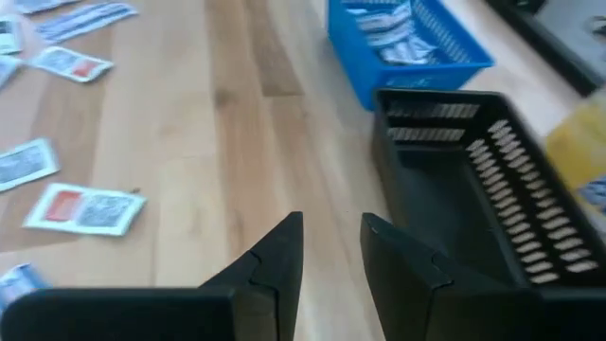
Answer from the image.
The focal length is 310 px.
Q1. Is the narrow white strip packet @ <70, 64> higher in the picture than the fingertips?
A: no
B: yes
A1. B: yes

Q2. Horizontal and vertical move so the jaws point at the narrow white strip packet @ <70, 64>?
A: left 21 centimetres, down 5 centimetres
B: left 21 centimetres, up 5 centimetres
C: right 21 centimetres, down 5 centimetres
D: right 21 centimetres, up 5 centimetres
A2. B: left 21 centimetres, up 5 centimetres

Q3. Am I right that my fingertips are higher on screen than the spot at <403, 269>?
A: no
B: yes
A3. B: yes

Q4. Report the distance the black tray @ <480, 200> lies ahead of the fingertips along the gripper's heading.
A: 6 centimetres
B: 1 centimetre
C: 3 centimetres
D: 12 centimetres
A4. D: 12 centimetres

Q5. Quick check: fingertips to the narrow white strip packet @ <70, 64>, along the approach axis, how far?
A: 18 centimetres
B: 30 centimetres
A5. A: 18 centimetres

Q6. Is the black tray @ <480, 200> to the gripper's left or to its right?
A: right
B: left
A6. A: right

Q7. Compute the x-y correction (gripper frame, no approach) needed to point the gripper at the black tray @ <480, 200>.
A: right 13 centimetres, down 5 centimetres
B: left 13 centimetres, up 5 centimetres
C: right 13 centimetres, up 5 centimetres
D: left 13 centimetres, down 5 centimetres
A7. A: right 13 centimetres, down 5 centimetres

